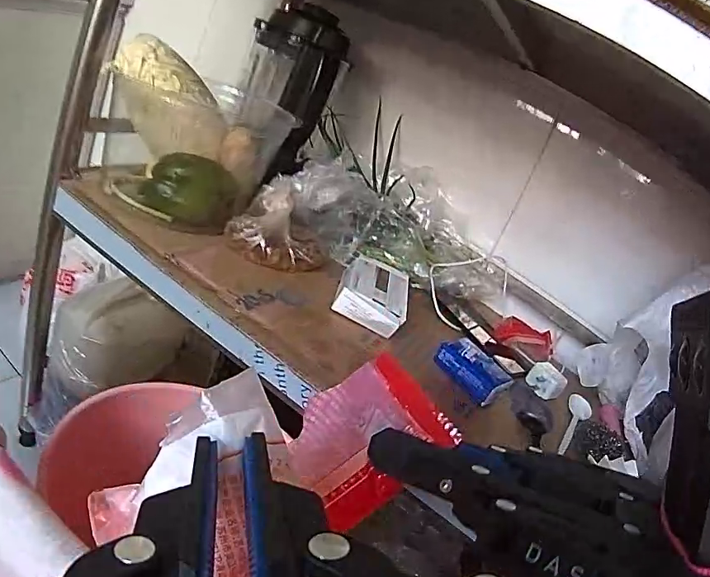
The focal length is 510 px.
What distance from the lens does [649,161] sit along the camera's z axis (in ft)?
2.005

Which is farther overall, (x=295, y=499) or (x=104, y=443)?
(x=104, y=443)

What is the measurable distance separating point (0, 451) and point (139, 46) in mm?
463

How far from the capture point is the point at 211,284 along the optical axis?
47.3cm

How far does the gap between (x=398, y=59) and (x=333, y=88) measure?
0.587ft

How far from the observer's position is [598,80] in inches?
22.03

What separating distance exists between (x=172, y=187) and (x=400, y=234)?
0.972ft

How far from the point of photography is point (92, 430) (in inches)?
14.27

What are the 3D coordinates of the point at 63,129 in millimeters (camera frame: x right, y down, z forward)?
(-340, -202, 524)

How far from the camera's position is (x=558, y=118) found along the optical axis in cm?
66.0

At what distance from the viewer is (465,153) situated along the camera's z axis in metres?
0.735

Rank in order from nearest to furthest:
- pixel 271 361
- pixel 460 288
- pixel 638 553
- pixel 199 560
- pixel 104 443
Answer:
pixel 199 560 < pixel 638 553 < pixel 104 443 < pixel 271 361 < pixel 460 288

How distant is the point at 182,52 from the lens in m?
0.916

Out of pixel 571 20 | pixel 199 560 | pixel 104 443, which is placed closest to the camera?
pixel 199 560

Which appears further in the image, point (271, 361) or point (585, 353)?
point (585, 353)

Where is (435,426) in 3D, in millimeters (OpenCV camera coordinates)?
(35, 55, 203)

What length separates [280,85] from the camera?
65.2 cm

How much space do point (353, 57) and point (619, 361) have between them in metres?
0.601

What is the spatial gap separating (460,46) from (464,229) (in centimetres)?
27.4

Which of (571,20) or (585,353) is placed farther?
(585,353)

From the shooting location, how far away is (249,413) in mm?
120

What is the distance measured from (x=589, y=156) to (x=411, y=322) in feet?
1.189

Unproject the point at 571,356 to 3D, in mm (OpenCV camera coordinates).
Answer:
(324, 91, 702)
